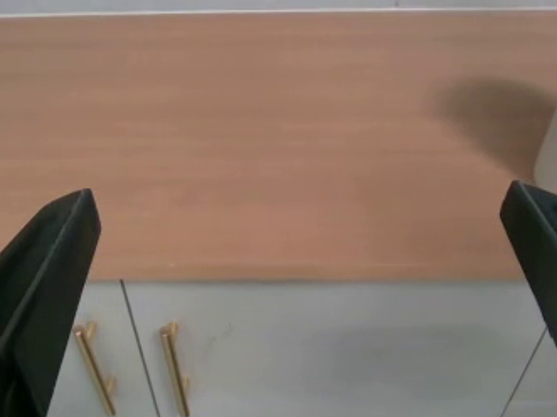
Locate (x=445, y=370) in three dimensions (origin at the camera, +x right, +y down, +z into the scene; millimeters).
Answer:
(176, 172, 581)

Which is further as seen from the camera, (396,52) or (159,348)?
(396,52)

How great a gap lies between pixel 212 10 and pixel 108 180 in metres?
0.493

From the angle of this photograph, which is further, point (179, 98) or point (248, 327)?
point (179, 98)

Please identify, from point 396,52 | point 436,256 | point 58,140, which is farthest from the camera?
point 396,52

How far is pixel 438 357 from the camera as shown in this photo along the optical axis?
0.562 m

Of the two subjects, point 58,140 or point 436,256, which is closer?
point 436,256

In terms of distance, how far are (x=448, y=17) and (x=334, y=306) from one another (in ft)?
2.002

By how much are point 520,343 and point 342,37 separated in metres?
0.503

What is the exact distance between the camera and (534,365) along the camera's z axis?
0.579m

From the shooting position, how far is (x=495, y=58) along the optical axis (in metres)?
0.773

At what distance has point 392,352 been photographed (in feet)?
1.823

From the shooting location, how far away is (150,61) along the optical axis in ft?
2.507

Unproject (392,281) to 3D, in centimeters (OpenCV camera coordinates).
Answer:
(9.8, 6.3, 47.6)

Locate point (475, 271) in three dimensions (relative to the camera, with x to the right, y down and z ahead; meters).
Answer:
(0.159, 0.051, 0.449)

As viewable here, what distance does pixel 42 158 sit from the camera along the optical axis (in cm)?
56.8

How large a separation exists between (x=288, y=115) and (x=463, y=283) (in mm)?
279

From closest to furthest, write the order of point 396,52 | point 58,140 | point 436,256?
point 436,256 < point 58,140 < point 396,52

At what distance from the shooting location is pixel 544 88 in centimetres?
70.1

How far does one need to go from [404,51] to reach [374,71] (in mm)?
90

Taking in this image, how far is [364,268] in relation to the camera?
448 millimetres

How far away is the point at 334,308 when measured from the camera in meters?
0.501

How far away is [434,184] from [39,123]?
0.440 metres
